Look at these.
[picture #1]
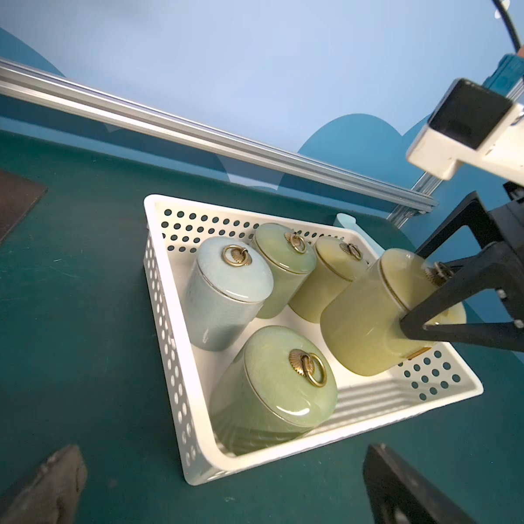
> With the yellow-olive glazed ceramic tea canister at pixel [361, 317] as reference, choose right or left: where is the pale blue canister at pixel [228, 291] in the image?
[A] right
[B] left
B
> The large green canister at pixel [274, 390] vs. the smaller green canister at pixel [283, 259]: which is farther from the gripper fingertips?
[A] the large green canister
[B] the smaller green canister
B
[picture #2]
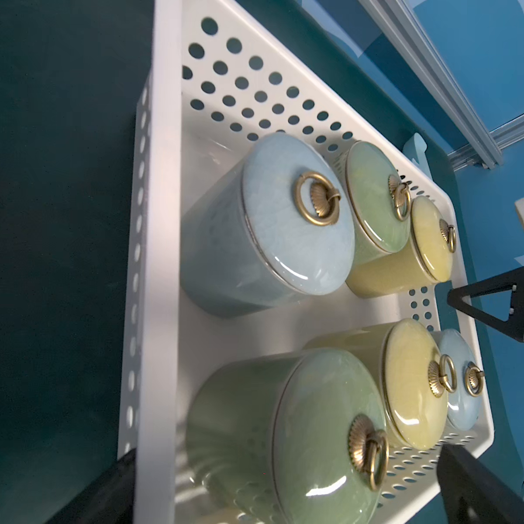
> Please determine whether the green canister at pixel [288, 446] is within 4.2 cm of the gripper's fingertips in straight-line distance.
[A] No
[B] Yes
B
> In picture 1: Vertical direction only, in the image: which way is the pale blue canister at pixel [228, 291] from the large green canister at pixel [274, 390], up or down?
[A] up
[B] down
A
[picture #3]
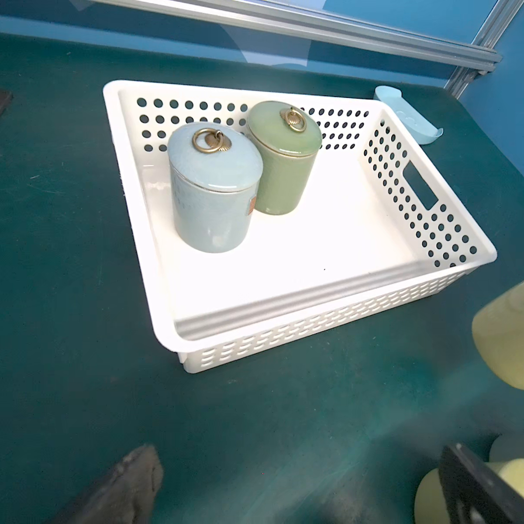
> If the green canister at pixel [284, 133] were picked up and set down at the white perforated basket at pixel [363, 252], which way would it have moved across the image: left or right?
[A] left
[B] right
B
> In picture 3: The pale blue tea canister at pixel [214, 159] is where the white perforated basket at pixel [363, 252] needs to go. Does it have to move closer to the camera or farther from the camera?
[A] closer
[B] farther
A
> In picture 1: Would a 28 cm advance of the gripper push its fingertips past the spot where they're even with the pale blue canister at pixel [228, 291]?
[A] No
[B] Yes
B
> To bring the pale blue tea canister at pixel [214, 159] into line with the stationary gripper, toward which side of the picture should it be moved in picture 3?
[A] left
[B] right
B
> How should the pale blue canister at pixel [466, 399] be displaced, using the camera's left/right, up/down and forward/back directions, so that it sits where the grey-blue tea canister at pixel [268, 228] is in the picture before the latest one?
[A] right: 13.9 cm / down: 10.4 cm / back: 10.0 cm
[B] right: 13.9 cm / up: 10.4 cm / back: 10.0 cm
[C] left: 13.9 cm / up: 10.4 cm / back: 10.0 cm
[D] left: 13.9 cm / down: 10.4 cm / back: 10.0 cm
C
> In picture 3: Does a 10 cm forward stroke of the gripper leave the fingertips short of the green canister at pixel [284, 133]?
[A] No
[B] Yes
B
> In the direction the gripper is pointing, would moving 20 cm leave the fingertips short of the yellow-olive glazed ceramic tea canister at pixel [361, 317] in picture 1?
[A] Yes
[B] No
B
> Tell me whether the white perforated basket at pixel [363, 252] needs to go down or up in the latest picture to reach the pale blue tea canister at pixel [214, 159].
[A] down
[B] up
B
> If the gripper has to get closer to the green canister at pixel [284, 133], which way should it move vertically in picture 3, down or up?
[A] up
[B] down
A
